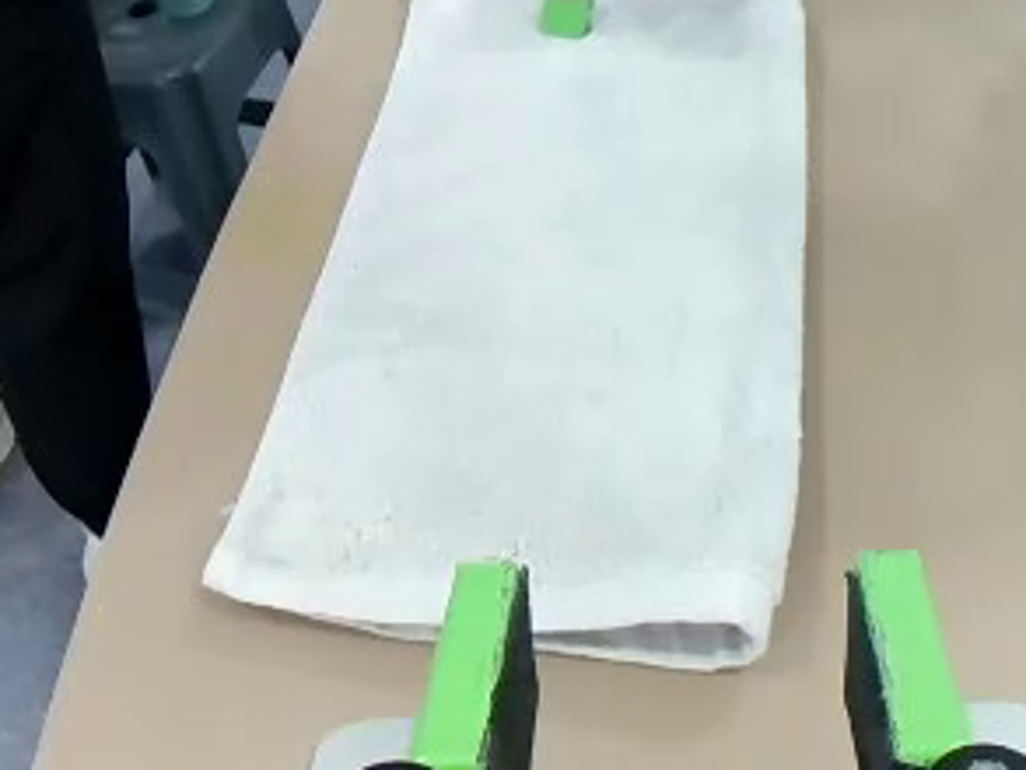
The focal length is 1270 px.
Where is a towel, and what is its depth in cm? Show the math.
Position in the image: (548, 341)
Endpoints: (322, 273), (798, 331)
Apparent span = sqrt((798 - 322)**2 + (331 - 273)**2) = 480 px
Actual span ~ 18.8 cm
Depth = focal length * actual span / apparent span = 1270 * 18.8 / 480 = 49.7 cm
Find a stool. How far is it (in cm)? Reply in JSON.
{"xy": [183, 78], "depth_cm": 126.9}
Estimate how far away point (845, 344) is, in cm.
47.6
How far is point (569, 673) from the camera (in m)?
0.386
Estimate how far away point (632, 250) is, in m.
0.502
